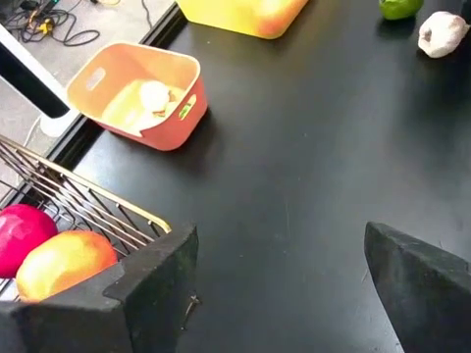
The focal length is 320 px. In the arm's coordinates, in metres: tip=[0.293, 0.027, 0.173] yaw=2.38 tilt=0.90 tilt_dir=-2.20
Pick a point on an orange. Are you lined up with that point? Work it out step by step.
Orange: at (76, 254)
Where the gripper would land, going straight down: (303, 312)
Gap right in the image ~ -0.181 m
Gap up in the image ~ 0.040 m
Image right, in the arm's axes = (cos(yaw), sin(yaw)) = (cos(2.38), sin(2.38)) = (-0.724, 0.690)
Image up, in the arm's axes = (-sin(yaw), cos(yaw)) = (-0.690, -0.724)
Move = gap right * image right + gap up * image up = -0.181 * (-0.724, 0.690) + 0.040 * (-0.690, -0.724) = (0.103, -0.154) m
New position = tip + move = (0.293, 0.027) + (0.103, -0.154) = (0.396, -0.127) m
Length of the move = sqrt(0.103**2 + (-0.154)**2) = 0.185 m
Lined up (within 0.02 m)? 0.185 >= 0.02, so no
